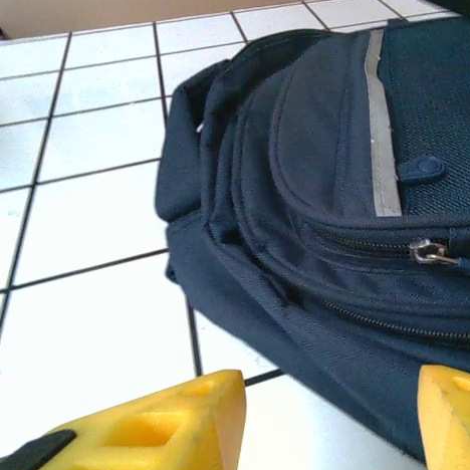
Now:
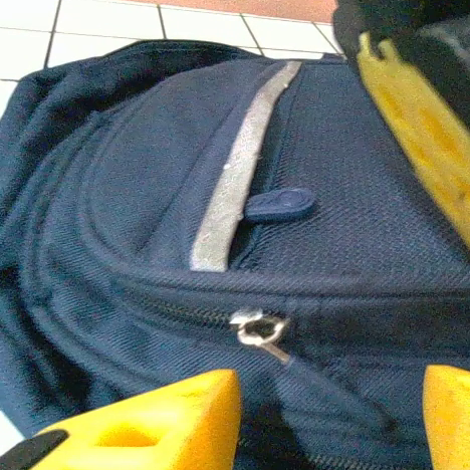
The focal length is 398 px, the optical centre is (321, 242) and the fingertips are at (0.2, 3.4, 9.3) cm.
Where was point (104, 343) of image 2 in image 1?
[310, 272]
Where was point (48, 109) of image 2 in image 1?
[212, 115]
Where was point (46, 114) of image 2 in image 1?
[212, 119]
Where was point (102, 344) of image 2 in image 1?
[309, 273]
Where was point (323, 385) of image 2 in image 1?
out of view
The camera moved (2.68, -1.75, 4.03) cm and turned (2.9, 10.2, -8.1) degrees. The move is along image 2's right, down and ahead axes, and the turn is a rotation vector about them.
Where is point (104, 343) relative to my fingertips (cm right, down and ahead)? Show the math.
Match in image 1: (310, 272)
Lens distortion: small
Corrected for the turn = (310, 272) rotated by (-2.9, -10.2, 8.1) degrees = (232, 286)
Disparity in x = 232 - 104 = 128 px
Pixels from centre = 232 - 321 = -89 px
Depth = (focal length × move right - pixels from centre × move ahead) / disparity = (398 × 2.68 - (-89) × 4.03) / 128 = (1066.64 - (-358.67)) / 128 = 1425.31 / 128 = 11.1 cm
Right of the camera = (x - centre x) × depth / focal length = (104 - 321) × 11.1 / 398 = -6.1 cm
Down from the camera = (y - centre y) × depth / focal length = (343 - 242) × 11.1 / 398 = 2.8 cm
From the fingertips = (right, down, depth) - fingertips = (-6.1, 2.8, 11.1) - (0.2, 3.4, 9.3) = (-6.3, -0.6, 1.8) cm
Between the fingers? no
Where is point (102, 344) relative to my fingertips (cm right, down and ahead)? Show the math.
Match in image 1: (309, 273)
Lens distortion: small
Corrected for the turn = (309, 273) rotated by (-2.9, -10.2, 8.1) degrees = (231, 287)
Disparity in x = 231 - 102 = 129 px
Pixels from centre = 231 - 321 = -90 px
Depth = (focal length × move right - pixels from centre × move ahead) / disparity = (398 × 2.68 - (-90) × 4.03) / 129 = (1066.64 - (-362.7)) / 129 = 1429.34 / 129 = 11.1 cm
Right of the camera = (x - centre x) × depth / focal length = (102 - 321) × 11.1 / 398 = -6.1 cm
Down from the camera = (y - centre y) × depth / focal length = (344 - 242) × 11.1 / 398 = 2.8 cm
From the fingertips = (right, down, depth) - fingertips = (-6.1, 2.8, 11.1) - (0.2, 3.4, 9.3) = (-6.3, -0.6, 1.8) cm
Between the fingers? no
